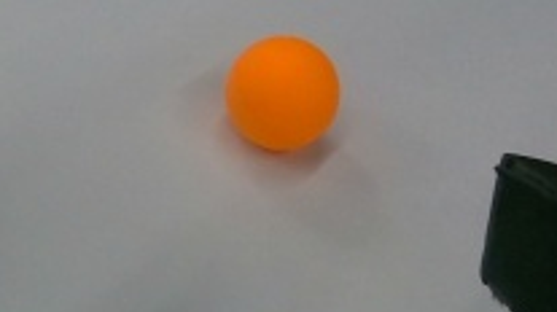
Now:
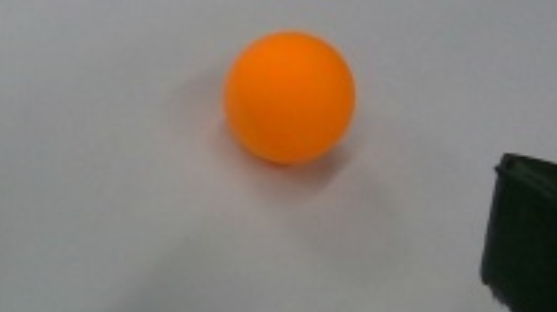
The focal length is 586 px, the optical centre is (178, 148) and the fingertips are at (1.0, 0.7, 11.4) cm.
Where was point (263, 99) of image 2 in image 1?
[260, 94]
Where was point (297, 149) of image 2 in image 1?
[290, 138]
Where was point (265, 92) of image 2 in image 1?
[261, 89]
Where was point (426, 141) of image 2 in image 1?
[407, 132]
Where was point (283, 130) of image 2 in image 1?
[278, 120]
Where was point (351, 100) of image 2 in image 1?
[336, 96]
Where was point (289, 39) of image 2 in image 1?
[282, 42]
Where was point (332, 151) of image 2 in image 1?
[321, 140]
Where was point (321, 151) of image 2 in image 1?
[311, 140]
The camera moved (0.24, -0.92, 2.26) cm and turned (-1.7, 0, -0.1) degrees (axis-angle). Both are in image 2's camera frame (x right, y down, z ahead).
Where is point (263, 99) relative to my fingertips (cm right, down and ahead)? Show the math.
Same point in image 1: (260, 94)
Lens distortion: small
Without the rotation = (260, 94) rotated by (1.7, 0, 0.1) degrees = (260, 77)
Disparity in y = 77 − 99 = -22 px
Pixels from centre = 77 − 148 = -71 px
Depth = (focal length × move down − pixels from centre × move ahead) / disparity = (586 × (-0.92) − (-71) × 2.26) / (-22) = (-539.12 − (-160.46)) / (-22) = -378.66 / (-22) = 17.2 cm
Right of the camera = (x − centre x) × depth / focal length = (263 − 178) × 17.2 / 586 = 2.5 cm
Down from the camera = (y − centre y) × depth / focal length = (99 − 148) × 17.2 / 586 = -1.4 cm
Offset = (right, down, depth) − fingertips = (2.5, -1.4, 17.2) − (1.0, 0.7, 11.4) = (1.5, -2.1, 5.8) cm
Between the fingers? no
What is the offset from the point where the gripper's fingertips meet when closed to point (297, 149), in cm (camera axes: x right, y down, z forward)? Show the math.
Same point in image 1: (290, 138)
Lens distortion: small
Without the rotation = (290, 138) rotated by (1.7, 0, 0.1) degrees = (290, 121)
Disparity in y = 121 − 149 = -28 px
Pixels from centre = 121 − 148 = -27 px
Depth = (focal length × move down − pixels from centre × move ahead) / disparity = (586 × (-0.92) − (-27) × 2.26) / (-28) = (-539.12 − (-61.02)) / (-28) = -478.1 / (-28) = 17.1 cm
Right of the camera = (x − centre x) × depth / focal length = (297 − 178) × 17.1 / 586 = 3.5 cm
Down from the camera = (y − centre y) × depth / focal length = (149 − 148) × 17.1 / 586 = 0.0 cm
Offset = (right, down, depth) − fingertips = (3.5, 0.0, 17.1) − (1.0, 0.7, 11.4) = (2.5, -0.7, 5.7) cm
Between the fingers? no
